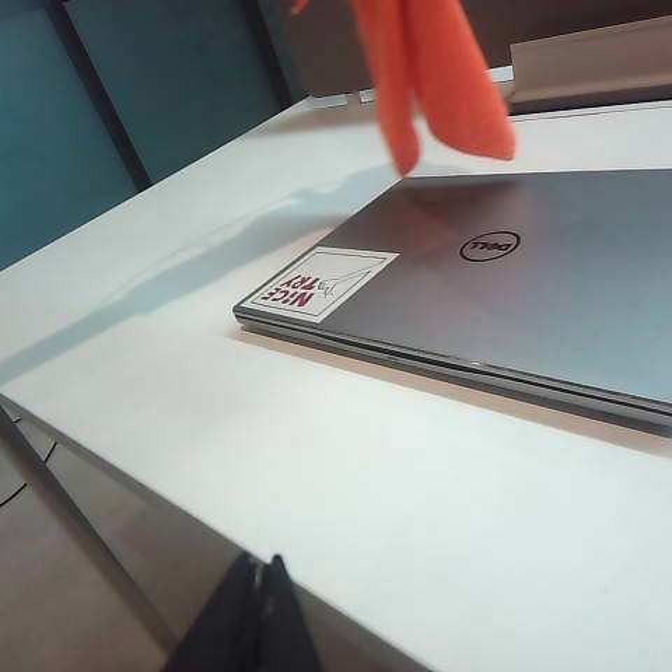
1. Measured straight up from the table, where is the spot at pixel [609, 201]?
Its height is 20mm.
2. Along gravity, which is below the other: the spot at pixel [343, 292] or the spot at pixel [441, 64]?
It's the spot at pixel [343, 292].
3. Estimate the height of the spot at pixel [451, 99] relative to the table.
It's 95mm up.
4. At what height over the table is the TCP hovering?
I'd estimate 147mm.
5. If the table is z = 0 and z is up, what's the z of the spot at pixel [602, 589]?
It's 0mm up.
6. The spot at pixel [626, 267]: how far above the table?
Its height is 20mm.
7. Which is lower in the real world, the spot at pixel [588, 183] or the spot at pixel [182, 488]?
The spot at pixel [182, 488] is lower.
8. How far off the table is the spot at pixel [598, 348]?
It's 19mm up.
